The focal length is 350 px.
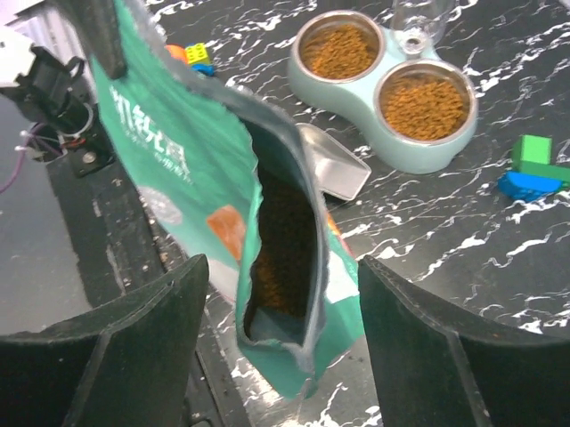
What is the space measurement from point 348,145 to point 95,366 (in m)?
0.495

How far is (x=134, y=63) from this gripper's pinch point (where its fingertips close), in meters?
0.109

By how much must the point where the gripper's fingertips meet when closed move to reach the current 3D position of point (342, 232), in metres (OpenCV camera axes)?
(0.080, 0.002, 0.333)

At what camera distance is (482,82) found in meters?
0.524

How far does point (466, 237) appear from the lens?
1.510 ft

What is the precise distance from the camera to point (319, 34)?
21.36 inches

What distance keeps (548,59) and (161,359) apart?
0.667 m

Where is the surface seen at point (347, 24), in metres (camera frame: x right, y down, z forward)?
(0.096, -0.298, 0.535)

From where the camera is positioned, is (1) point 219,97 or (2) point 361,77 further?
(2) point 361,77

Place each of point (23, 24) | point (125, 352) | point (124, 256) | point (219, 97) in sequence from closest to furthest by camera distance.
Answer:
1. point (125, 352)
2. point (219, 97)
3. point (124, 256)
4. point (23, 24)

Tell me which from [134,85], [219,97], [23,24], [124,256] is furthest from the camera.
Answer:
[23,24]

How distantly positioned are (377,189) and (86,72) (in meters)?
0.546

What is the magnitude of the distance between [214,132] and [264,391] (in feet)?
1.288

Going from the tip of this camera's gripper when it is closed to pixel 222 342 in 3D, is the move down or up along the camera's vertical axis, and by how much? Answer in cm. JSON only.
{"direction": "down", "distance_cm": 14.7}

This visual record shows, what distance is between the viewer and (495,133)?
1.632ft

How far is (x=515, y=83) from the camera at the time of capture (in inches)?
20.34

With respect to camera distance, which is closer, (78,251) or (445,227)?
(445,227)

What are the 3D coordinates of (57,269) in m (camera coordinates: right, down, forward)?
(-0.344, 0.078, 0.521)

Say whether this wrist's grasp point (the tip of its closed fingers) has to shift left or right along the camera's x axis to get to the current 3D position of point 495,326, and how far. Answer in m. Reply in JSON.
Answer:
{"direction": "right", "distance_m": 0.050}

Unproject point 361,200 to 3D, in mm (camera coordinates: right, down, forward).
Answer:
(107, -23, 493)

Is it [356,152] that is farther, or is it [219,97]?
[356,152]

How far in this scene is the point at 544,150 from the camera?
0.448 m

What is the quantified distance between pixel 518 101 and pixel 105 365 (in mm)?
614

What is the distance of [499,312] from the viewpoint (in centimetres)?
42.9

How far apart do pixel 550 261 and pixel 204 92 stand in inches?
19.31

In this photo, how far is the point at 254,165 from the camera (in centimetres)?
13.5

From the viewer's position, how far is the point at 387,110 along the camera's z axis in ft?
1.658
